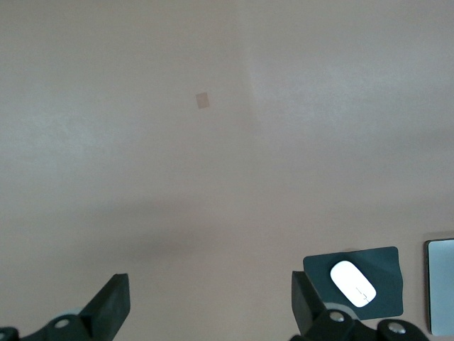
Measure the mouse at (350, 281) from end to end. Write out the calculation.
Real size: about 11.0 cm
Edges: (336, 264), (369, 302)
Apparent size = sqrt((369 - 336)^2 + (302 - 264)^2) = 50 px
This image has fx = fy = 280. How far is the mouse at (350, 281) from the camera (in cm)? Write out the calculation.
Distance from the camera = focal length * real size / apparent size = 280 * 11.0 / 50 = 61.6 cm
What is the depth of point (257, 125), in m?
0.57
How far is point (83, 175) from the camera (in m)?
0.58
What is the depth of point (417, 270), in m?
0.59
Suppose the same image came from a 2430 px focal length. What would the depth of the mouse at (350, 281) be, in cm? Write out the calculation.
Distance from the camera = focal length * real size / apparent size = 2430 * 11.0 / 50 = 534.6 cm
